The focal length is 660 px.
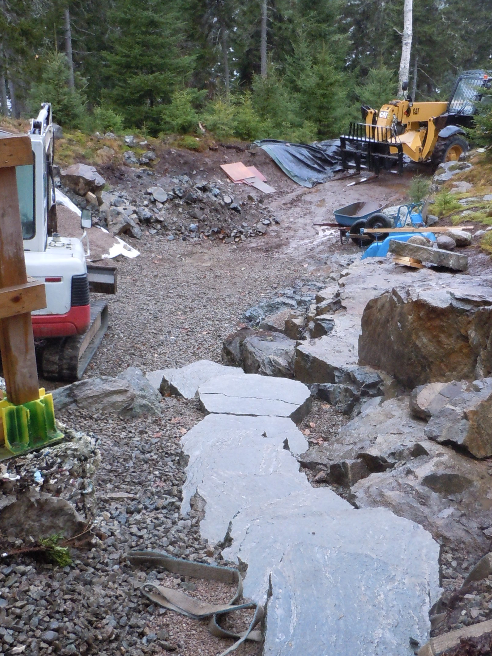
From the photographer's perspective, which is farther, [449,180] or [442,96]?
[442,96]

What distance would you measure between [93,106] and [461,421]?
25.0 meters

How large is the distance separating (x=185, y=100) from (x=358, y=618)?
20.0m

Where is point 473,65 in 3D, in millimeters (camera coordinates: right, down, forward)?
(12261, -14083, 35649)

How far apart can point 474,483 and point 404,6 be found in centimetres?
2122

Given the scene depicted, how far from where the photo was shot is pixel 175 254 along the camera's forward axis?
14.7 m

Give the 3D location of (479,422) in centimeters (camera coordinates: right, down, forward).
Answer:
(189, 77, 517)

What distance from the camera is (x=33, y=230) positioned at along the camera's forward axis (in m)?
7.68

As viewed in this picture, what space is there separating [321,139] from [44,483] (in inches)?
941

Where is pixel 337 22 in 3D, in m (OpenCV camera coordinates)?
(4.24, -14.01, 31.06)

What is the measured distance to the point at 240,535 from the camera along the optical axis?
4283 millimetres

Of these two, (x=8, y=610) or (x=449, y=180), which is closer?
(x=8, y=610)

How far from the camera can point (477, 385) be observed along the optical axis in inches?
221

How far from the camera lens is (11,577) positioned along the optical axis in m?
3.04

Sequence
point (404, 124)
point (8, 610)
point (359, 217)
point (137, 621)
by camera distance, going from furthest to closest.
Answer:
point (404, 124) → point (359, 217) → point (137, 621) → point (8, 610)

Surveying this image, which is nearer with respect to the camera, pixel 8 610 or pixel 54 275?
pixel 8 610

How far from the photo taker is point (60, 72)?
19452 mm

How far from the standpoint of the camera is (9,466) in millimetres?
3189

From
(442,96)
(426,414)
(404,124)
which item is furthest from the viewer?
(442,96)

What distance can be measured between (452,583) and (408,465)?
4.34 feet

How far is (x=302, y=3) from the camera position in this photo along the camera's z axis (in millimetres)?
28253

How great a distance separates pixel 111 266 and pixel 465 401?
28.1 ft

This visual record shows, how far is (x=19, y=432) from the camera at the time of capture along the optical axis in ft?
10.7
